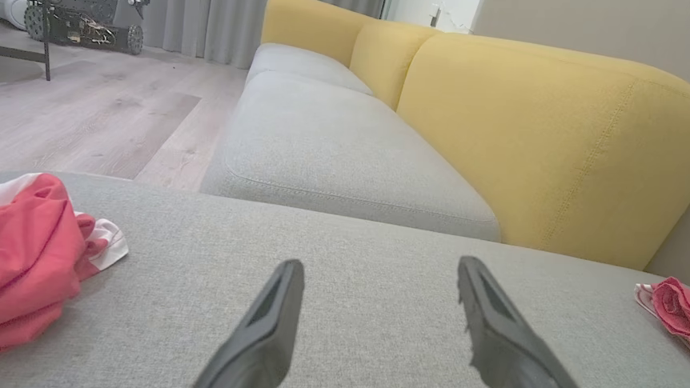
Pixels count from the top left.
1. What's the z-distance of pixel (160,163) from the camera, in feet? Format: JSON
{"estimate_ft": 5}
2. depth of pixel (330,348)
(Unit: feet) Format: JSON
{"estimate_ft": 1}
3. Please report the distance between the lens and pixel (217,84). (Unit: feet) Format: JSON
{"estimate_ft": 9}
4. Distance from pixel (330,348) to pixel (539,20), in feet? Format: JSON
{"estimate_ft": 5}
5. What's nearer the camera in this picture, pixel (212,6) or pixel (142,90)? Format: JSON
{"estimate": "pixel (142,90)"}
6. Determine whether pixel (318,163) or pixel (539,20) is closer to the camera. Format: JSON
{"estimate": "pixel (318,163)"}
